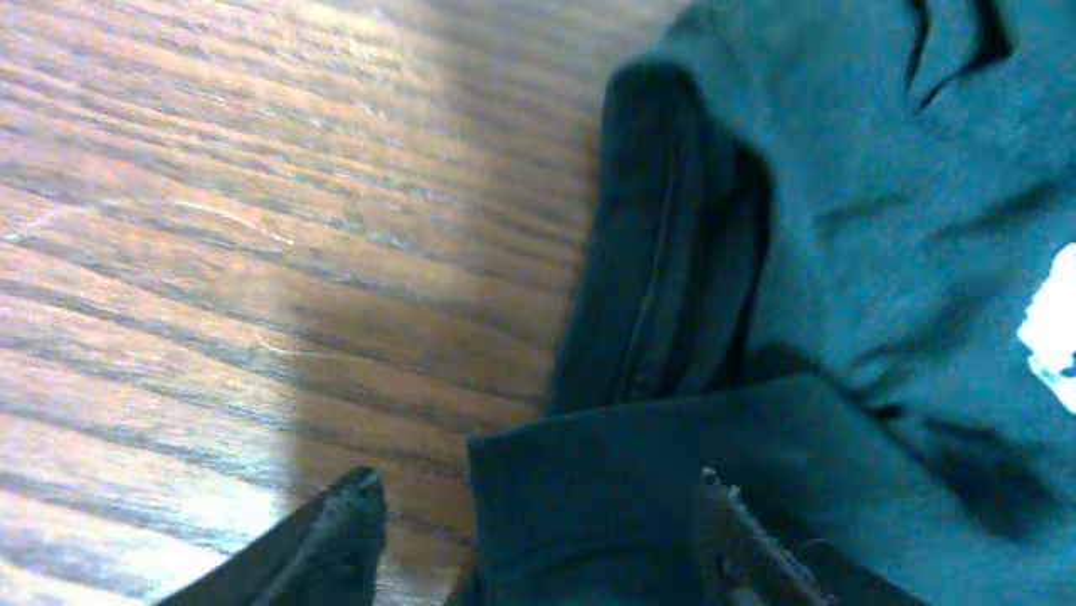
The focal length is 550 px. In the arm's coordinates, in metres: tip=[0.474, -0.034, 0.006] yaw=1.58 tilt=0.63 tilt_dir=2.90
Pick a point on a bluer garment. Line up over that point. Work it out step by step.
Bluer garment: at (819, 342)
Spot straight below the gripper: (531, 491)
Offset right in the image ≈ 0.059 m
Offset up in the image ≈ 0.028 m
Image right, in the arm's axes = (cos(yaw), sin(yaw)) = (cos(1.58), sin(1.58)) = (-0.009, 1.000)
Image up, in the arm's axes = (-sin(yaw), cos(yaw)) = (-1.000, -0.009)
Move = offset right · image right + offset up · image up = 0.059 · (-0.009, 1.000) + 0.028 · (-1.000, -0.009) = (-0.029, 0.059) m
Target = tip + move = (0.474, -0.034) + (-0.029, 0.059) = (0.445, 0.025) m
Distance to move = √((-0.029)² + 0.059²) = 0.066 m
Lined up already (within 0.02 m)? 0.066 ≥ 0.02, so no
